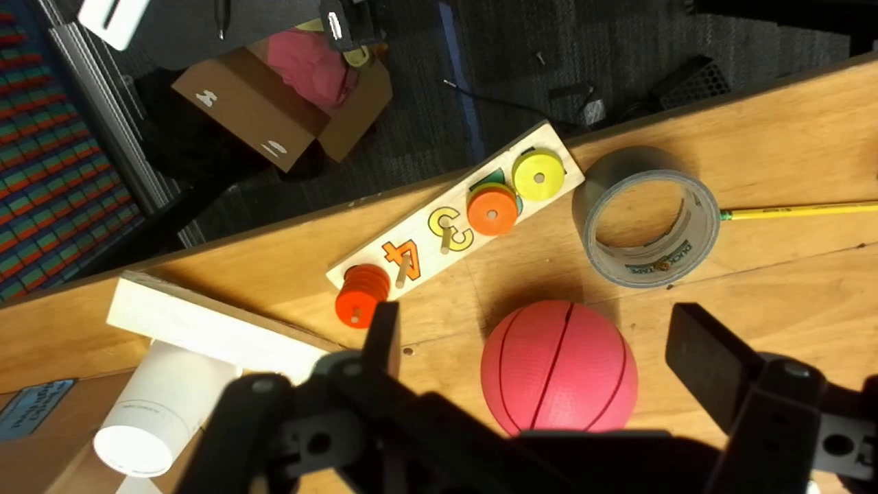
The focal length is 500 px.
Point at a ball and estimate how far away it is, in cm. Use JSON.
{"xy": [559, 369], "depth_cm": 34.8}
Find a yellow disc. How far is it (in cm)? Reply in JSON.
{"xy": [538, 170], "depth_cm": 35.4}
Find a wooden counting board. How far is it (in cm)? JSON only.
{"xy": [495, 197], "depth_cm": 35.4}
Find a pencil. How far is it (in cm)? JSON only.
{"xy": [839, 208], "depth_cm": 37.4}
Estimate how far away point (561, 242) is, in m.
0.407
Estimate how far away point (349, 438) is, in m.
0.114
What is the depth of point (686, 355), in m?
0.150
